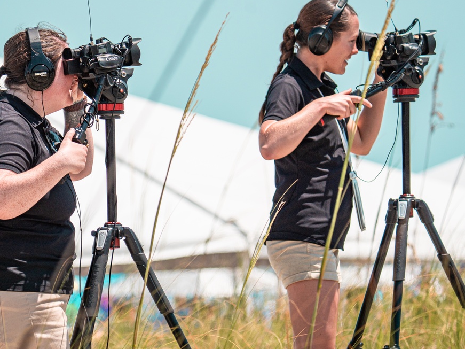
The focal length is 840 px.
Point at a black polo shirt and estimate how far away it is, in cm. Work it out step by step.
Position in the image: (26, 233)
Endpoints: (4, 93), (23, 291)
Apparent size = sqrt((23 - 4)^2 + (291 - 93)^2) = 199 px
True size ≈ 65.6 cm
Distance = focal length * true size / apparent size = 840 * 65.6 / 199 = 276.9 cm
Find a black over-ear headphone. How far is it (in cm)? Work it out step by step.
Position in the image: (38, 64)
Endpoints: (32, 28), (42, 90)
Apparent size = sqrt((42 - 32)^2 + (90 - 28)^2) = 63 px
True size ≈ 21.6 cm
Distance = focal length * true size / apparent size = 840 * 21.6 / 63 = 288.0 cm
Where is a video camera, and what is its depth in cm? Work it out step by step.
Position in the image: (401, 54)
Endpoints: (356, 42), (427, 60)
Apparent size = sqrt((427 - 356)^2 + (60 - 42)^2) = 73 px
True size ≈ 28.8 cm
Distance = focal length * true size / apparent size = 840 * 28.8 / 73 = 331.4 cm
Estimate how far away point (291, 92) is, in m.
3.233
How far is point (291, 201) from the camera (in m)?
3.167
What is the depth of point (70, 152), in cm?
275.7
